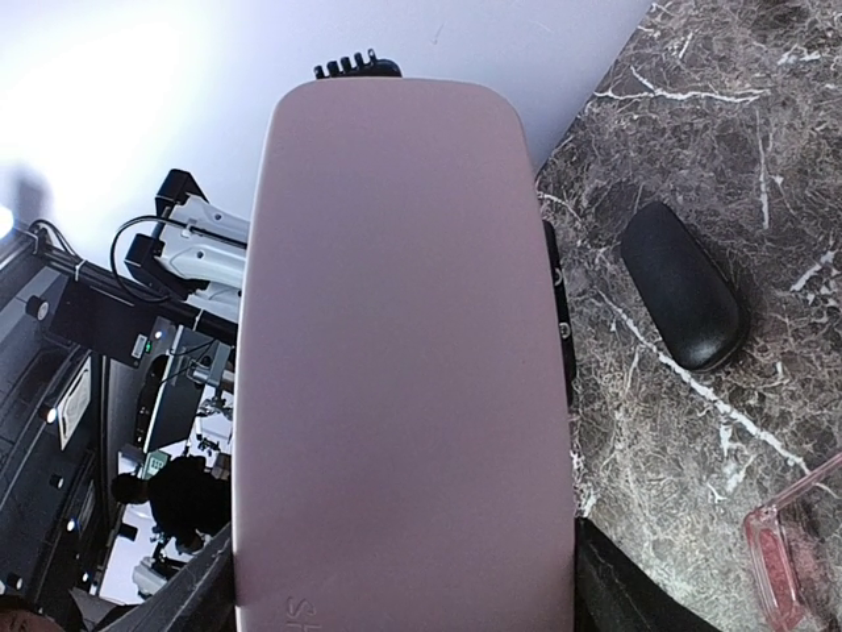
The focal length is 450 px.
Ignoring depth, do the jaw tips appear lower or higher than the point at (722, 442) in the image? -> lower
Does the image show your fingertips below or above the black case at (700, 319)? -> below
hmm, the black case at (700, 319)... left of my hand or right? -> right
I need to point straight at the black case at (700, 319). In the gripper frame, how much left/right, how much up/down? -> 18.5 cm to the right, 2.1 cm down
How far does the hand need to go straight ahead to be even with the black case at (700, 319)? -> around 16.1 cm
